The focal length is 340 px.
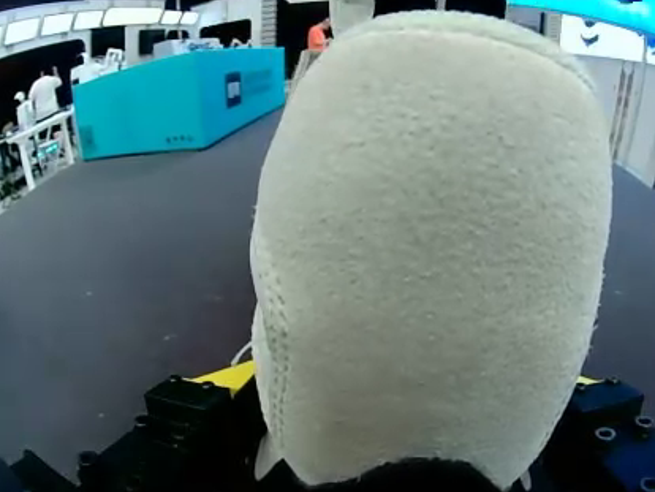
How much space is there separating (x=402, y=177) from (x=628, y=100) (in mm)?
3976

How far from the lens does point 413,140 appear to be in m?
0.04

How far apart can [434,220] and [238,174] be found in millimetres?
328

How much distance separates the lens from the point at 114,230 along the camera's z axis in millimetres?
254

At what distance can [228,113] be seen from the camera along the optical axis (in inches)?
19.13

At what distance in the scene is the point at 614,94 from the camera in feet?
7.75

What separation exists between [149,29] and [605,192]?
21.973ft

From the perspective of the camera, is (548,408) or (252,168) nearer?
(548,408)

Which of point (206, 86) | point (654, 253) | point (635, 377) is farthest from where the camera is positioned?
point (206, 86)

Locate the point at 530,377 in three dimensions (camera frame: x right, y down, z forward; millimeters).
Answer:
(32, 22, 45)

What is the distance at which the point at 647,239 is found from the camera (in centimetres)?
19.8

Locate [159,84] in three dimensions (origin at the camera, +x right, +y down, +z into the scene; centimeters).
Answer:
(-25.1, -22.0, 39.3)

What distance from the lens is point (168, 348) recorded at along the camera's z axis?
147 mm

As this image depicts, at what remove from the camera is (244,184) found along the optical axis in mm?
319

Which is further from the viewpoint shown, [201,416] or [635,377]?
[635,377]

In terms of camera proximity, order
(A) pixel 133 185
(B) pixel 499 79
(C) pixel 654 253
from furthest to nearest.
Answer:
(A) pixel 133 185
(C) pixel 654 253
(B) pixel 499 79

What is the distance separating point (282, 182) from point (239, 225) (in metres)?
0.21

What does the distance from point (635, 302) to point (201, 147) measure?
1.654ft

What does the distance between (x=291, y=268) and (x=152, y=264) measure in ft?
0.64

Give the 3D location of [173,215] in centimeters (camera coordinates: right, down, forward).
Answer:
(-13.5, -2.4, 26.8)

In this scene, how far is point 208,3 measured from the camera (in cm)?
446.9

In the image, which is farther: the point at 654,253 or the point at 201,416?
the point at 654,253

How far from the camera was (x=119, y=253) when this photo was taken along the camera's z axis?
0.728 feet
